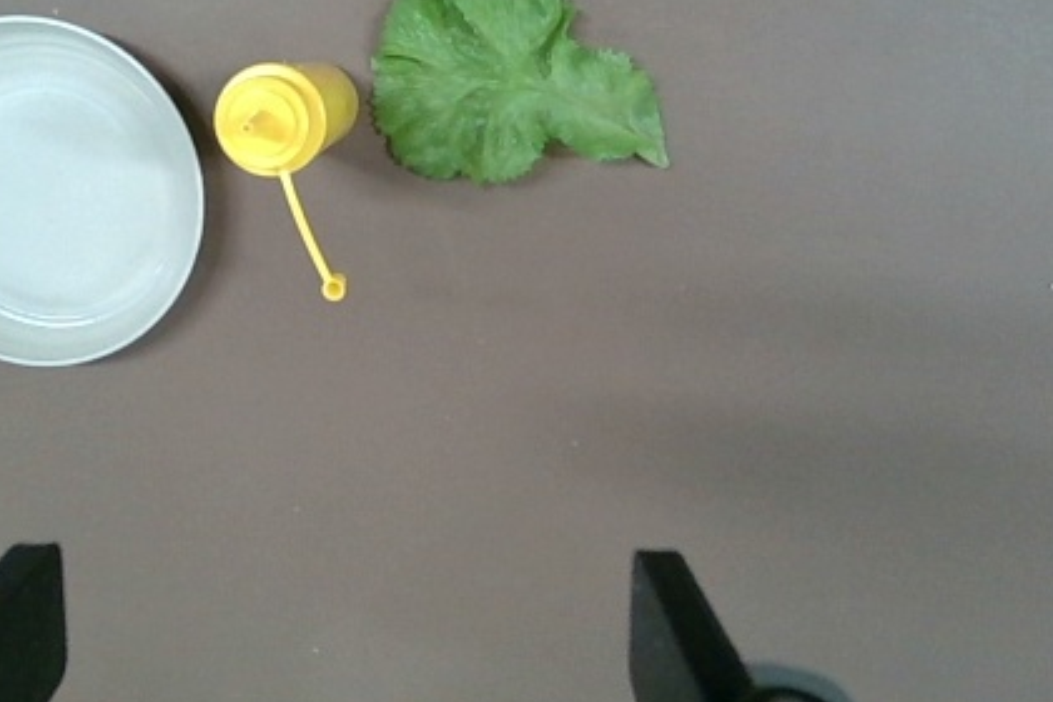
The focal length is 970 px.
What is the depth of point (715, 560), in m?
0.58
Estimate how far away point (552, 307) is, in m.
0.55
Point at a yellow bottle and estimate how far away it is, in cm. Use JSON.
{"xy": [282, 114], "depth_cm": 39.2}
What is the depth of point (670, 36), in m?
0.52
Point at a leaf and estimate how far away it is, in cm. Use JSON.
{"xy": [482, 76], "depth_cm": 52.3}
